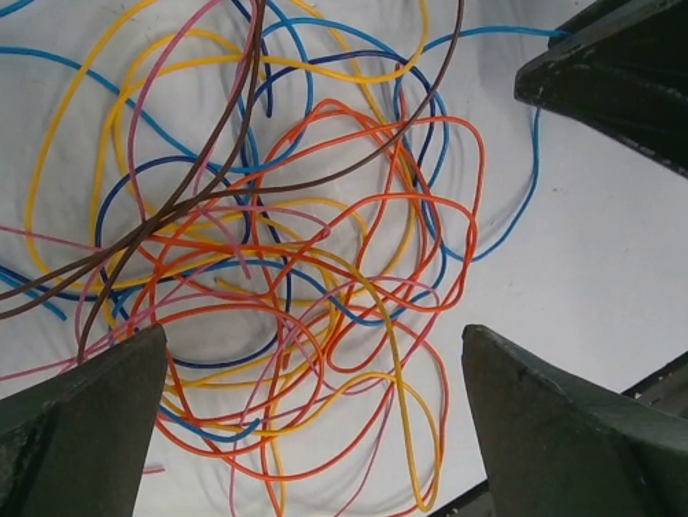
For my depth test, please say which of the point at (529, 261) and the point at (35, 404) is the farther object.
the point at (529, 261)
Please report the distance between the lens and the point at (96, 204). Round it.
7 inches
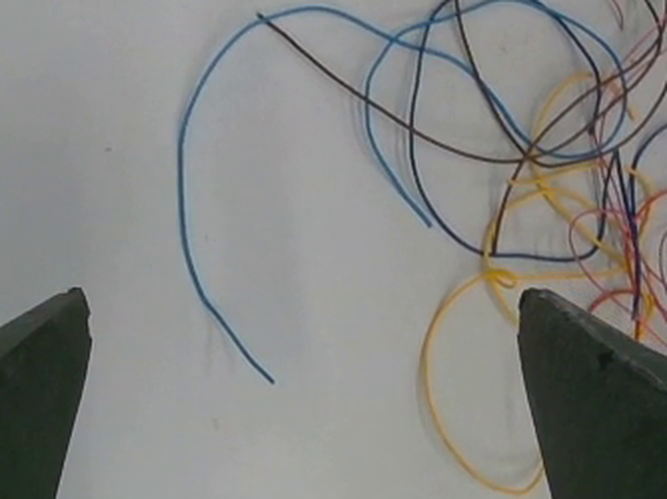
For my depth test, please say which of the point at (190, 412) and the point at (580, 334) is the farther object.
the point at (190, 412)
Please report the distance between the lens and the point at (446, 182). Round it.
14 inches
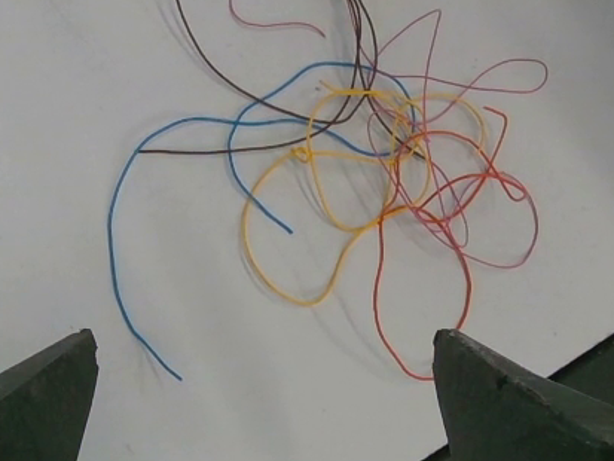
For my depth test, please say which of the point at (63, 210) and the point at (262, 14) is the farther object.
the point at (262, 14)
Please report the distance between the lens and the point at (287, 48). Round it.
17 inches
